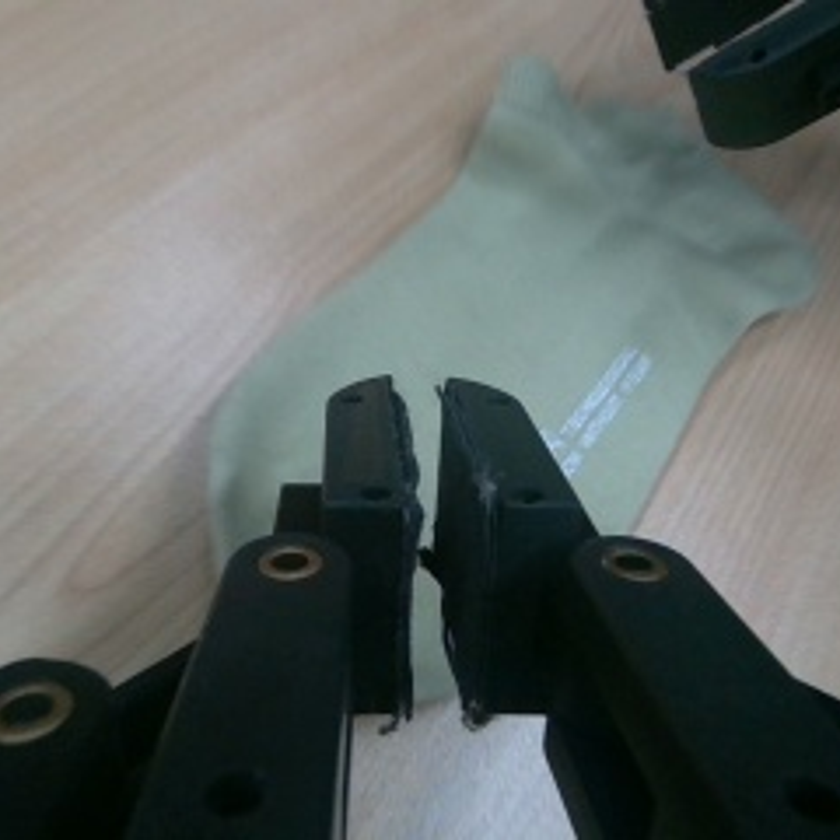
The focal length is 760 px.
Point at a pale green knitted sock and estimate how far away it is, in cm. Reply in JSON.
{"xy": [596, 260], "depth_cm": 18.4}
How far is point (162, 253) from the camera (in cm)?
16.5
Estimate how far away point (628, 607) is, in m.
0.065
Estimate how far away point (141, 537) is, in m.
0.134
